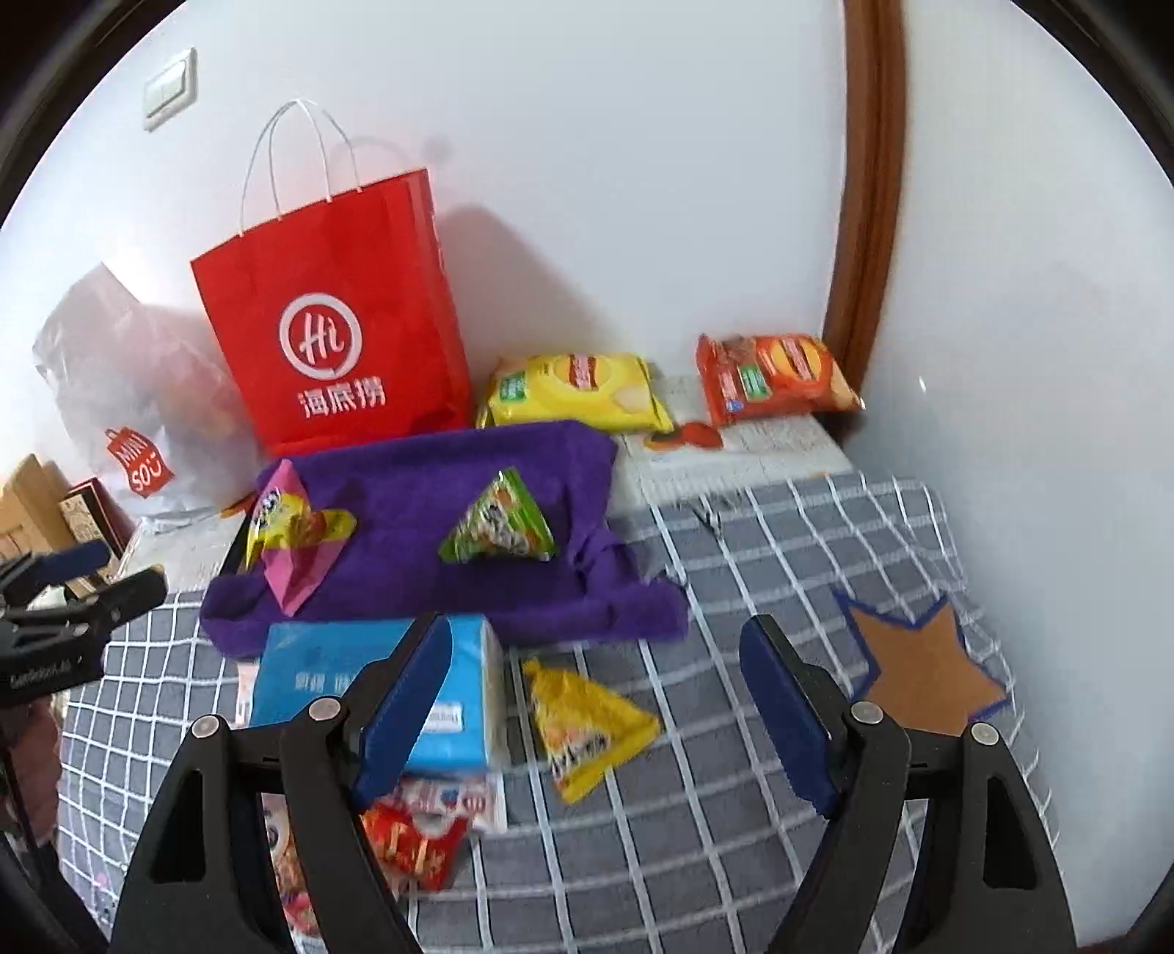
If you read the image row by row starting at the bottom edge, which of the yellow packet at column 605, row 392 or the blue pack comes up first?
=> The blue pack.
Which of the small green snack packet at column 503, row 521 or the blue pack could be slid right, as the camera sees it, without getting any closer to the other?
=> The small green snack packet.
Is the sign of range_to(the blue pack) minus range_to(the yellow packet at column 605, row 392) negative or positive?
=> Negative.
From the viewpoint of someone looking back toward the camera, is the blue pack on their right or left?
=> Right.
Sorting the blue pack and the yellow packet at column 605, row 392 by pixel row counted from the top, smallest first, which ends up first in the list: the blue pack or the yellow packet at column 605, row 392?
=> The yellow packet.
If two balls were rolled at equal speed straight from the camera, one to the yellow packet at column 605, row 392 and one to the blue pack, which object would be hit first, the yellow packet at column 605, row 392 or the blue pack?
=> The blue pack.
